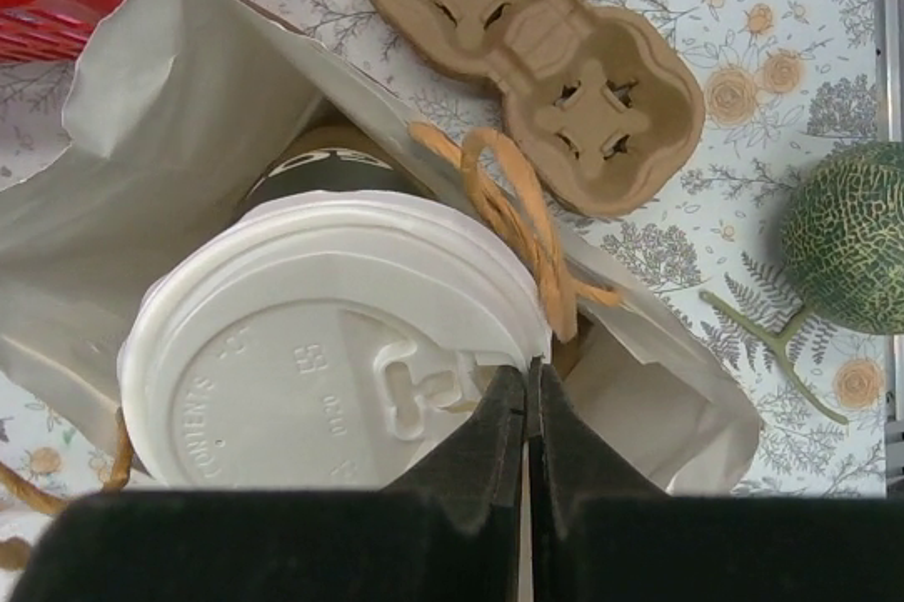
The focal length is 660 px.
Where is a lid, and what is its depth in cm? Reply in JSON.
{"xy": [336, 332], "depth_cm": 12.9}
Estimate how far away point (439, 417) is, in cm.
13.9
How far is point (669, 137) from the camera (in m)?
0.392
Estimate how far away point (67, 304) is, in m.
0.200
